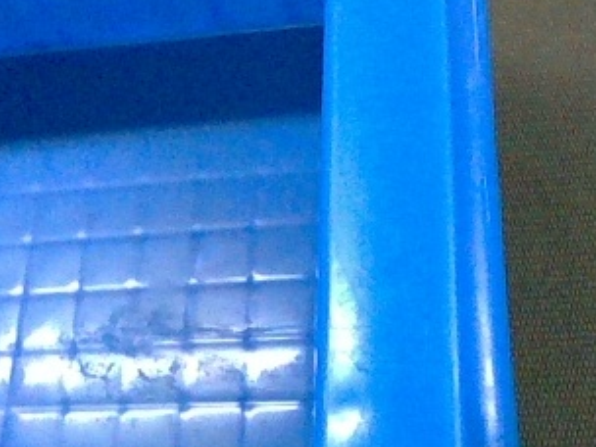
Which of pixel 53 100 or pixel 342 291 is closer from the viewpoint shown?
pixel 342 291

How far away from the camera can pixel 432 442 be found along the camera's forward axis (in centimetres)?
7.4

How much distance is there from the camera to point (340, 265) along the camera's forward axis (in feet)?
0.280

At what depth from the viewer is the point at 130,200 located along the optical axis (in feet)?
0.967

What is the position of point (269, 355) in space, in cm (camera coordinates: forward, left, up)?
(25.3, 0.9, -4.3)

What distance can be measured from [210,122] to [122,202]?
45 millimetres

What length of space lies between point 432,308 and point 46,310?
0.224 metres

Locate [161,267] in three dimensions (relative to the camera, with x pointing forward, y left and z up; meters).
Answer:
(0.279, 0.048, -0.016)

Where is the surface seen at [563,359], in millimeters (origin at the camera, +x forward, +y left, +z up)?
(247, -85, -44)

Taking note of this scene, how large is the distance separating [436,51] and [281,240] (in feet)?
0.612

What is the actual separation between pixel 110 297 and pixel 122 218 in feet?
0.103

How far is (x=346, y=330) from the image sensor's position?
82 mm

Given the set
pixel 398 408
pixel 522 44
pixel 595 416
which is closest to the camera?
pixel 398 408

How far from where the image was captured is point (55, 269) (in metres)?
0.287

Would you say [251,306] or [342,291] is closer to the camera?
[342,291]

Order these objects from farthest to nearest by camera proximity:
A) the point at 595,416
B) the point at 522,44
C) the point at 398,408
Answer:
the point at 522,44 > the point at 595,416 > the point at 398,408

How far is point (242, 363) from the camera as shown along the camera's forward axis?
254 millimetres

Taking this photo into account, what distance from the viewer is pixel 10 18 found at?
31.9 centimetres

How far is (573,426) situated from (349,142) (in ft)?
0.586

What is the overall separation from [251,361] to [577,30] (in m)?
0.180

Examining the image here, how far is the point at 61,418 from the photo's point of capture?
25.7 cm

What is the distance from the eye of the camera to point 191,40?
1.055 ft

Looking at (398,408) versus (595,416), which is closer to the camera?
(398,408)
